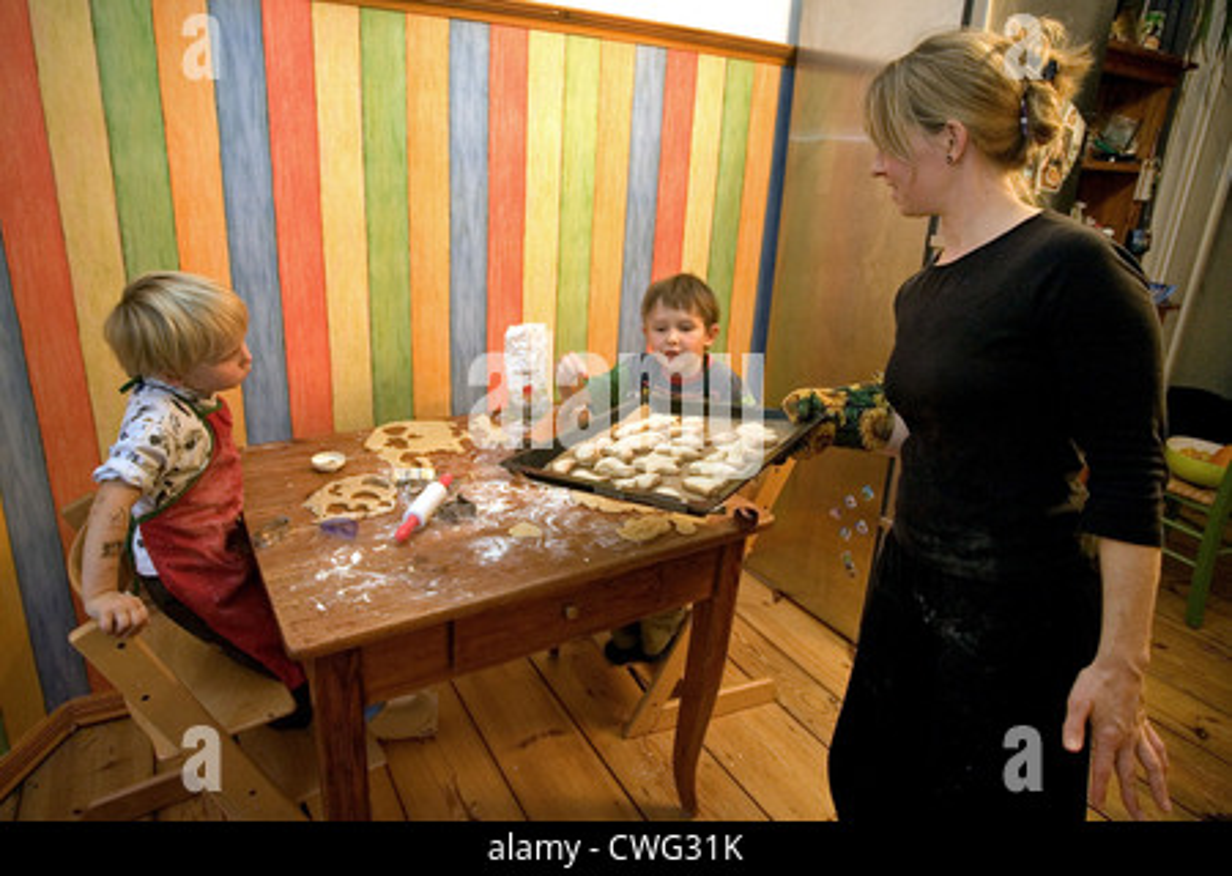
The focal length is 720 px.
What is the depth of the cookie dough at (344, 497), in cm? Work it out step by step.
Edge pixels: (304, 501), (398, 498)
Actual size ≈ 18.8 cm
Size in pixels = sqrt((398 - 304)^2 + (501 - 498)^2) = 94 px
Distance = focal length * actual size / size in pixels = 720 * 18.8 / 94 = 144.0 cm
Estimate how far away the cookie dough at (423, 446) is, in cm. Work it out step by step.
Edge pixels: (364, 443), (469, 443)
Actual size ≈ 26.2 cm
Size in pixels = 469 - 364 = 105 px
Distance = focal length * actual size / size in pixels = 720 * 26.2 / 105 = 179.7 cm
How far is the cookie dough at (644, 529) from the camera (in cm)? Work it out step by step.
Edge pixels: (617, 532), (672, 526)
Actual size ≈ 10.6 cm
Size in pixels = sqrt((672 - 617)^2 + (532 - 526)^2) = 55 px
Distance = focal length * actual size / size in pixels = 720 * 10.6 / 55 = 138.8 cm
